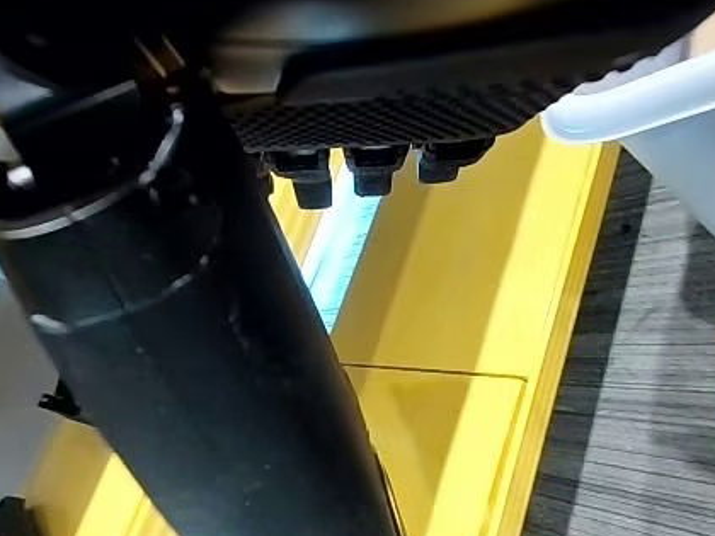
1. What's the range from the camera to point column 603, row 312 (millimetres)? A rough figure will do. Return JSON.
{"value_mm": 841}
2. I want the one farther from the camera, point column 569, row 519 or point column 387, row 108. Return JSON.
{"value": "point column 569, row 519"}
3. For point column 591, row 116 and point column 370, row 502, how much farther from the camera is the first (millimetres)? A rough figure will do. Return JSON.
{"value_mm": 277}
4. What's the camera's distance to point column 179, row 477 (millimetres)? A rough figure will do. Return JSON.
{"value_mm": 73}
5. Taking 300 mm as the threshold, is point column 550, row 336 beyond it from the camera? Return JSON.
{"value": true}
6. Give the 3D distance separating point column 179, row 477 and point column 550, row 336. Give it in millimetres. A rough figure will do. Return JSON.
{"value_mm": 650}
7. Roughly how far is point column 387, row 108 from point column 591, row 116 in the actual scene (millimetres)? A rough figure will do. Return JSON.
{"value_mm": 340}
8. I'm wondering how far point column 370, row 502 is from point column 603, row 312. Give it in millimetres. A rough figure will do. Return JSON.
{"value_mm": 841}
